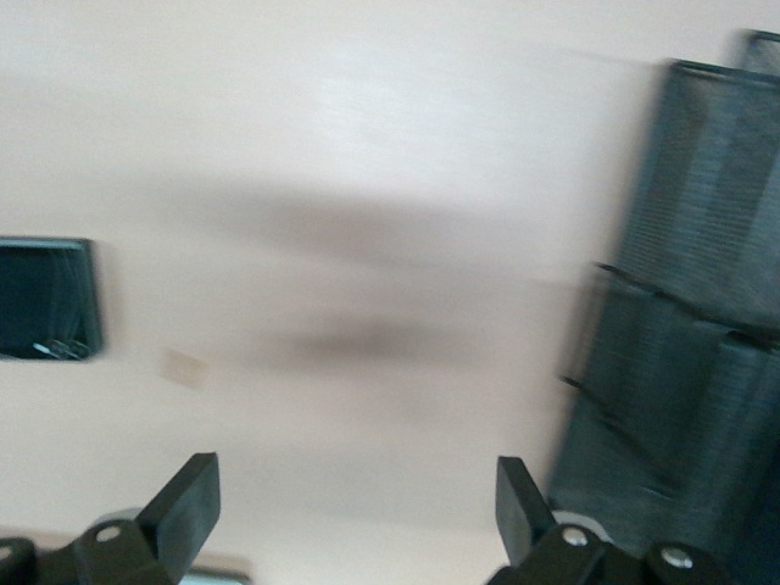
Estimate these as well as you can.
Ignoring left-right and up-down, how far ahead of the fingers along the gripper's axis is the phone (inches)?
Answer:
6.3 inches
Under 10 inches from my fingertips to the basket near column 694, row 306? Write 1 for yes and 0 for no.
Answer:
1
Which way, and how far, should the hand shift sideways to be centered on the phone (inches)?
Answer:
left: 8.7 inches
